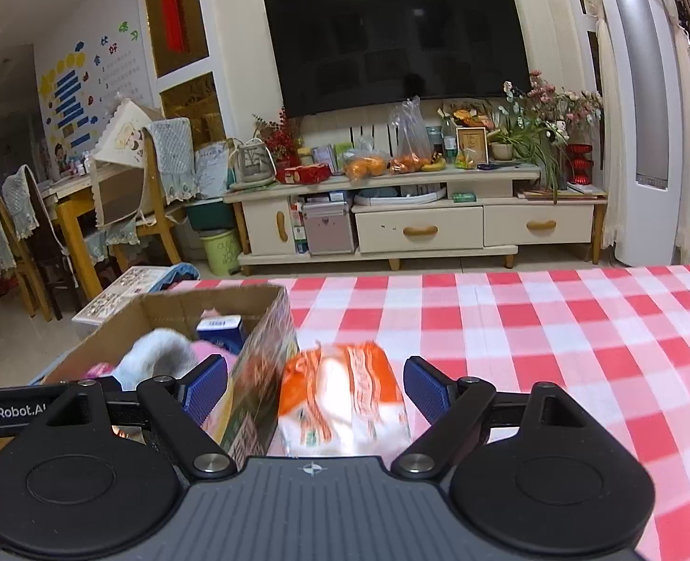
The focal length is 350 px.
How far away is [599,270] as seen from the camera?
50.5 cm

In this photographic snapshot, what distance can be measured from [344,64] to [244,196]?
2.481 feet

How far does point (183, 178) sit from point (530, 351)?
1604mm

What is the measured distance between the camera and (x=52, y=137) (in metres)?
1.896

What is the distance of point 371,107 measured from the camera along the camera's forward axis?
147.4 centimetres

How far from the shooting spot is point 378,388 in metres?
0.283

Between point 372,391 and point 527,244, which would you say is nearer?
point 372,391

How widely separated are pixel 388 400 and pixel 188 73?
193.9cm

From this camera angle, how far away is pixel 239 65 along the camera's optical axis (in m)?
1.469

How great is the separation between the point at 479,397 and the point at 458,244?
1.394 m

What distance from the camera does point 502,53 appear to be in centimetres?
118.5

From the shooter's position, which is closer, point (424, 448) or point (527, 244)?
point (424, 448)

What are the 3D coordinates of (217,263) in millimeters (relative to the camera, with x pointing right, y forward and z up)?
(-652, 1725, 87)

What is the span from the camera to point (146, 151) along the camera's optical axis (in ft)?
4.324

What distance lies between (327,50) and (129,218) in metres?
1.249

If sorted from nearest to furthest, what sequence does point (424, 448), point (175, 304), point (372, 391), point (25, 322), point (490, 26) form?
point (424, 448) → point (372, 391) → point (175, 304) → point (490, 26) → point (25, 322)

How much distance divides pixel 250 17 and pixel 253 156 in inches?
29.78

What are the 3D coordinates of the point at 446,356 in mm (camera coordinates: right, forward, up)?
(123, 405, -91)

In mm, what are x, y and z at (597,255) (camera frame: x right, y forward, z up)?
(1125, 1260, 107)

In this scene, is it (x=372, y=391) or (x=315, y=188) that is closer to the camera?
(x=372, y=391)

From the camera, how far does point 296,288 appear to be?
0.611m

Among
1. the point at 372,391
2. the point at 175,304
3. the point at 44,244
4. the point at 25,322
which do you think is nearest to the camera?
the point at 372,391

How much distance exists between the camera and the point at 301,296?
0.581m
